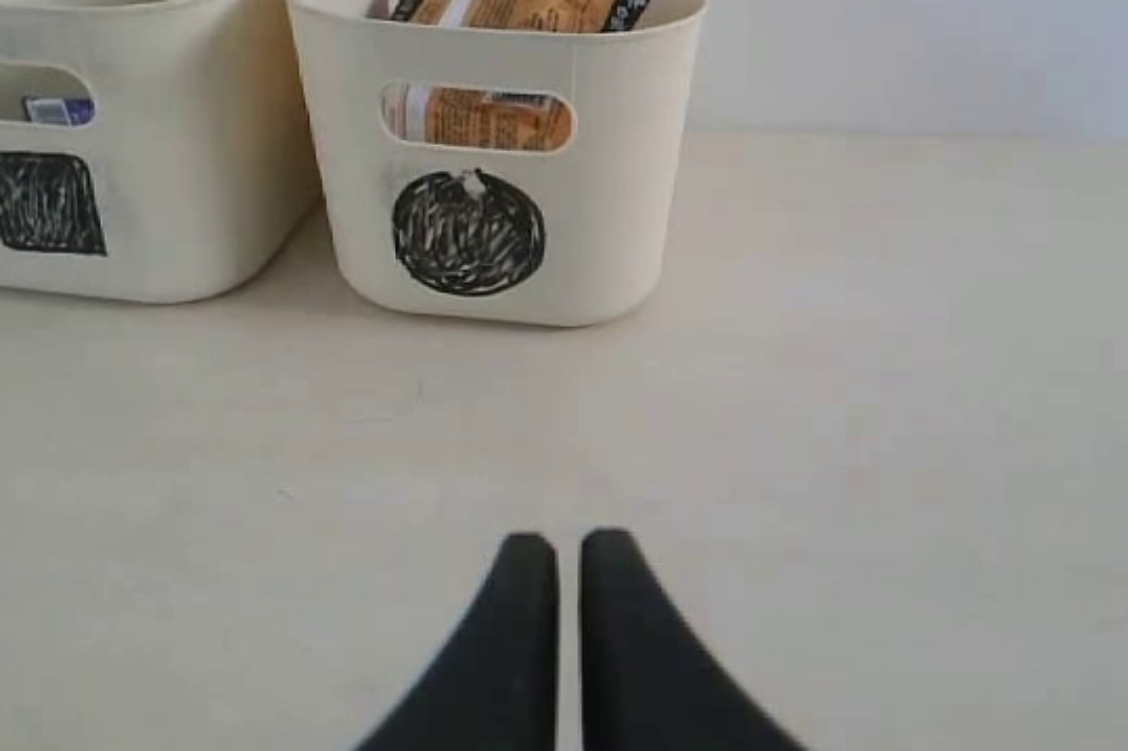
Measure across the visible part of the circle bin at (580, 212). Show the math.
Actual size ≈ 15.5 cm
Edge pixels: (307, 90), (683, 115)
Size in pixels = √((683 - 307)² + (115 - 90)²) = 377 px
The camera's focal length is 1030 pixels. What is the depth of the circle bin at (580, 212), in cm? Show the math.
Distance from the camera = focal length × actual size / size in pixels = 1030 × 15.5 / 377 = 42.3 cm
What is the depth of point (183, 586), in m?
0.35
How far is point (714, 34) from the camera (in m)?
0.64
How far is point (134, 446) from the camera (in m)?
0.41
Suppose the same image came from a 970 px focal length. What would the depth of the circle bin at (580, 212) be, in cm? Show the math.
Distance from the camera = focal length × actual size / size in pixels = 970 × 15.5 / 377 = 39.9 cm
